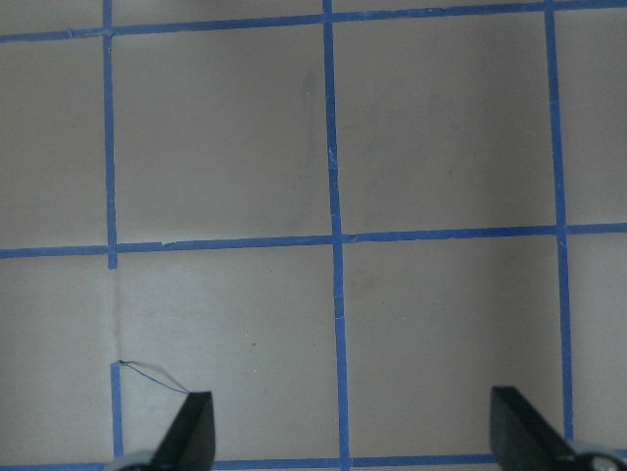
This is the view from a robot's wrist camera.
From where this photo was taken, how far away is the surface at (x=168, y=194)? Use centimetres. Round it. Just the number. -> 50
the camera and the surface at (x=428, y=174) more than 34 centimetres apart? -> yep
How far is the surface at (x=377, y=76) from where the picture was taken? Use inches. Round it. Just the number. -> 19
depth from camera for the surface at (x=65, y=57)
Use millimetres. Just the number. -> 502
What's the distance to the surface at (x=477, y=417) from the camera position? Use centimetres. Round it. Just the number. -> 49
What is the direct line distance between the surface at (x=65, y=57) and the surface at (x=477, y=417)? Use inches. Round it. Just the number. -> 23
